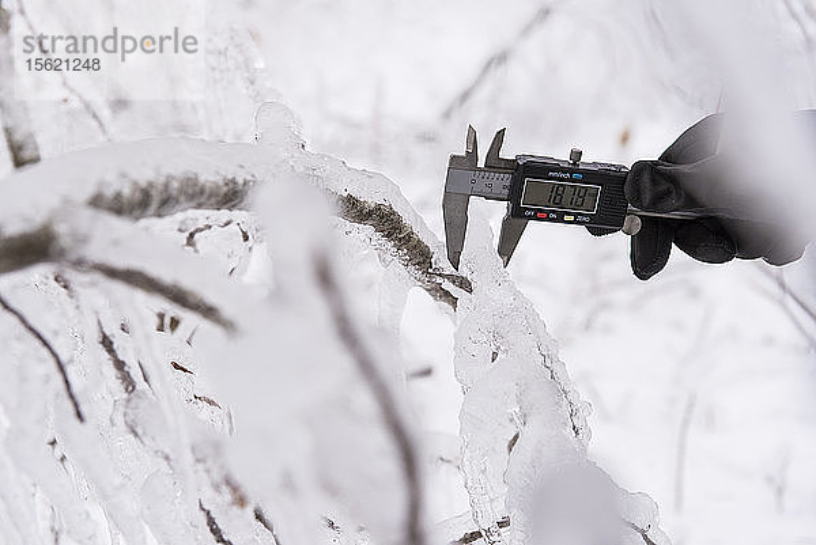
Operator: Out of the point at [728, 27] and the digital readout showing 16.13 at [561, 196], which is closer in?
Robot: the point at [728, 27]
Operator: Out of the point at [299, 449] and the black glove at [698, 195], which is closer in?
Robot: the point at [299, 449]
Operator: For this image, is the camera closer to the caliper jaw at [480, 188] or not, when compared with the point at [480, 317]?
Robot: no
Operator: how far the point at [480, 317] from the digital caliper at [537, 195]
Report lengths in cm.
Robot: ~10.9 cm
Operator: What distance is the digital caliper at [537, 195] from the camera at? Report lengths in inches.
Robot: ~22.4 in
